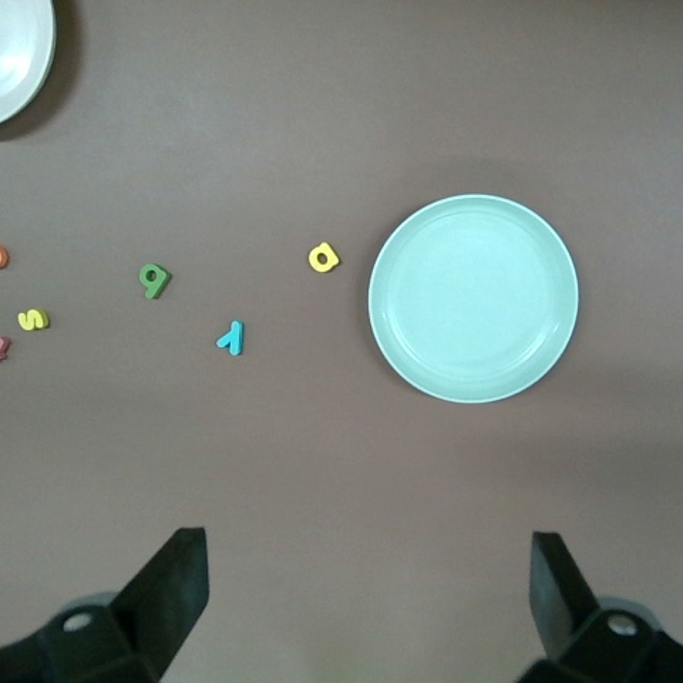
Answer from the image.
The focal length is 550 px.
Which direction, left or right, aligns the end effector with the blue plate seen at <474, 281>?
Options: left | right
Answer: right
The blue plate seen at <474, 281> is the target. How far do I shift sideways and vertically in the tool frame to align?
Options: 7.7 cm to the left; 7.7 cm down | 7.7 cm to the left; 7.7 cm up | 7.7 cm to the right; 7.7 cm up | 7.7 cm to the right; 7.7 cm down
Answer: 7.7 cm to the right; 7.7 cm up
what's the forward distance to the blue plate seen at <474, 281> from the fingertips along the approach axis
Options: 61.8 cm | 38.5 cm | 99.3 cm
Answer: 38.5 cm
